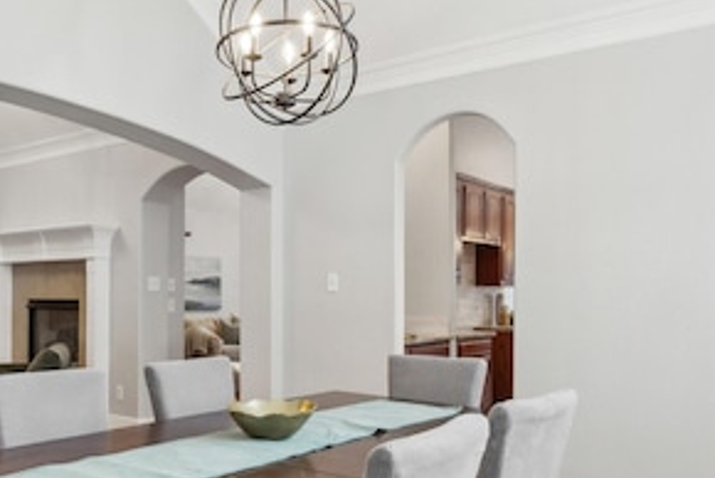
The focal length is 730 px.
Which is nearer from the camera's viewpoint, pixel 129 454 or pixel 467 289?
pixel 129 454

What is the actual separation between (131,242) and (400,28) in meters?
3.11

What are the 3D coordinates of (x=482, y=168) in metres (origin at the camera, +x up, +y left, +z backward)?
(0.63, -1.12, -7.05)

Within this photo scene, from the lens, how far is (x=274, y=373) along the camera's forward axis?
4.92 meters

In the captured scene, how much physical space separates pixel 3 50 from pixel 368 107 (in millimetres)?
2231

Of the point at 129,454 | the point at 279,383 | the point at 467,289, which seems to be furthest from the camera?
the point at 467,289

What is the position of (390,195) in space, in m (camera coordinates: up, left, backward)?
(0.25, -0.19, -4.62)

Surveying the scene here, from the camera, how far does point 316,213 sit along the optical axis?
4.90 m

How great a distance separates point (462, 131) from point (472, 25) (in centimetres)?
243

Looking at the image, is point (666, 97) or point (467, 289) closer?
point (666, 97)

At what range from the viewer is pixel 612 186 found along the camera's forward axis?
12.9 feet

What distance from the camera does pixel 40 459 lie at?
6.40 feet

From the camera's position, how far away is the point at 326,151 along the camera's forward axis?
4.88 m

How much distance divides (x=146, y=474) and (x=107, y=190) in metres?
5.04

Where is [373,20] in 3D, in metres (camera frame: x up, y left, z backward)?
(1.25, -0.07, -4.38)

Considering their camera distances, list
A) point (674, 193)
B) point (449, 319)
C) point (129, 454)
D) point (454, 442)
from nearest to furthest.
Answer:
point (454, 442)
point (129, 454)
point (674, 193)
point (449, 319)

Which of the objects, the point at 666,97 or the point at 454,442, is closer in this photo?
the point at 454,442

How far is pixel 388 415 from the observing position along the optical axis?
108 inches

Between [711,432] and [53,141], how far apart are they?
5.87 metres

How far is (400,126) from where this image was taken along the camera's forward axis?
4606 mm

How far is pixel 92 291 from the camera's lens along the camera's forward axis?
630 cm

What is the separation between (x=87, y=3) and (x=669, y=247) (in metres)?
3.14

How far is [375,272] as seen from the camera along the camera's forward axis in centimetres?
463
